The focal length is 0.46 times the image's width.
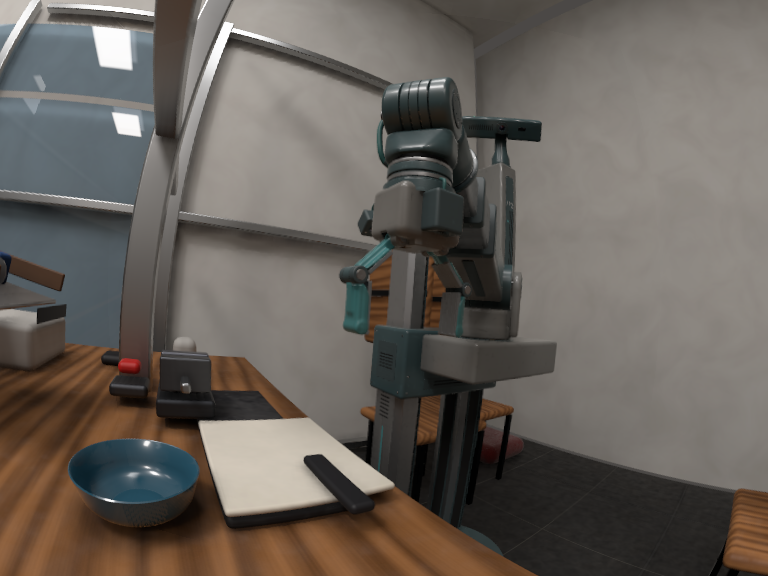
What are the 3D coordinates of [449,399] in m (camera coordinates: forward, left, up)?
(1.023, -0.200, -0.340)

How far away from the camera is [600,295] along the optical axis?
87.54 inches

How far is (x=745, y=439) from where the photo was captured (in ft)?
3.781

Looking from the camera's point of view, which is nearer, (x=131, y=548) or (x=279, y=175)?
(x=131, y=548)

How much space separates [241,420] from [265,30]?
8.095 ft

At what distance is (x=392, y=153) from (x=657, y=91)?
9.355 feet

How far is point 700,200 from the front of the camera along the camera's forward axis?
1584 mm

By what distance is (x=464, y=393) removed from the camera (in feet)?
3.228

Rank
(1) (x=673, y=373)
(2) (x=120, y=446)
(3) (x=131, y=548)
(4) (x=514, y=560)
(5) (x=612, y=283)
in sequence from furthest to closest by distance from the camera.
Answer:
(5) (x=612, y=283), (1) (x=673, y=373), (4) (x=514, y=560), (2) (x=120, y=446), (3) (x=131, y=548)

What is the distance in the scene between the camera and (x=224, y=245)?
5.959 feet

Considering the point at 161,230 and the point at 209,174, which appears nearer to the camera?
the point at 161,230

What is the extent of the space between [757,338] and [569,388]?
1.460 m

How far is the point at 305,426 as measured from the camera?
568 millimetres

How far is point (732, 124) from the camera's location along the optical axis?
131.1 cm

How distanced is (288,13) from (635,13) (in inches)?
113.01

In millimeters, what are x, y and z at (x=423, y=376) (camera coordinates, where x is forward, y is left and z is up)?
(839, -97, -217)

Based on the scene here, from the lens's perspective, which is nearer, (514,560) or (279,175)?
(514,560)

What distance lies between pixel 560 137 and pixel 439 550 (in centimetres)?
312.2

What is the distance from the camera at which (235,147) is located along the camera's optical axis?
6.002 ft

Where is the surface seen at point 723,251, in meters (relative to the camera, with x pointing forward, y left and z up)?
(1.451, -2.112, 0.227)

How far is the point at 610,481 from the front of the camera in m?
1.648

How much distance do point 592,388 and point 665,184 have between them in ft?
5.094

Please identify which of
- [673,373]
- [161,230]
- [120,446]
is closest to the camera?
[120,446]
